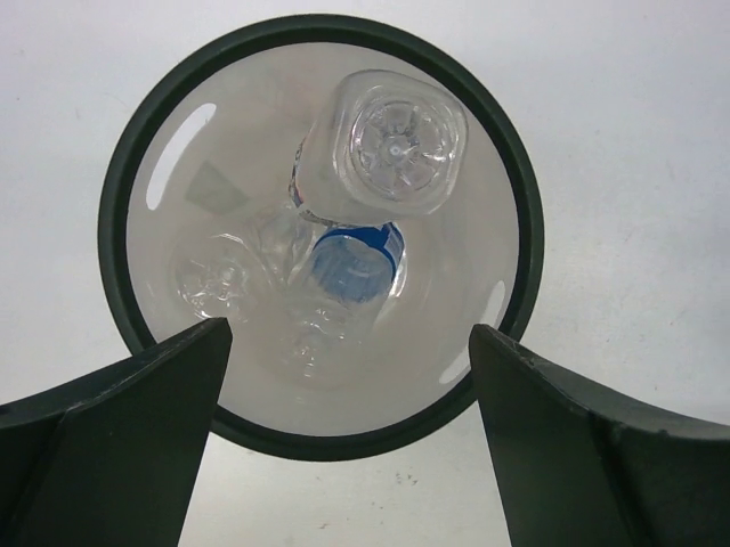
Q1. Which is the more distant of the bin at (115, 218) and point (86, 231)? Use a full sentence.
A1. When the bin at (115, 218) and point (86, 231) are compared by camera distance, the farther is point (86, 231).

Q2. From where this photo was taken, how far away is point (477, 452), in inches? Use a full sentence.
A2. Seen from the camera, point (477, 452) lies at a depth of 17.8 inches.

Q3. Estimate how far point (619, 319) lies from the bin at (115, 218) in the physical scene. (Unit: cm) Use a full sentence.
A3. The actual distance between the bin at (115, 218) and point (619, 319) is close to 46.4 centimeters.

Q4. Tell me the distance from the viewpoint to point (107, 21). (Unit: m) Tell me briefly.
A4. Measured from the camera, point (107, 21) is 0.431 meters away.

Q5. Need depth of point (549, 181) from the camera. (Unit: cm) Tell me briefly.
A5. In camera coordinates, point (549, 181) has a depth of 45.7 centimeters.

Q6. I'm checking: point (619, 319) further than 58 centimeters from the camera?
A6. No.

